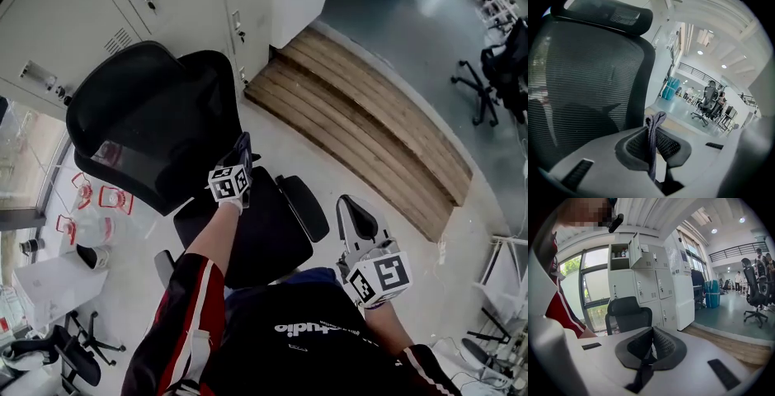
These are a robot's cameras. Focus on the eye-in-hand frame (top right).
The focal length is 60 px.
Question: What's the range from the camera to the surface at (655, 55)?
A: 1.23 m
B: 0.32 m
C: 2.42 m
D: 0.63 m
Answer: D

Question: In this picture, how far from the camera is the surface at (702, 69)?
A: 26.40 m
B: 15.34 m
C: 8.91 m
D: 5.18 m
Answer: D

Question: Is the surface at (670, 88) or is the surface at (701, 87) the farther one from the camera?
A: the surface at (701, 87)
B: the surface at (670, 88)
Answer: A

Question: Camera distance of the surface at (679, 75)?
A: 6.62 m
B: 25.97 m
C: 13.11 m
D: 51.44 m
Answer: A

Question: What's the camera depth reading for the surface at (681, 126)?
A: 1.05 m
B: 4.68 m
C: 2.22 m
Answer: A

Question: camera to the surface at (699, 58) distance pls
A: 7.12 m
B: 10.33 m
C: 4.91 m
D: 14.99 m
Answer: C

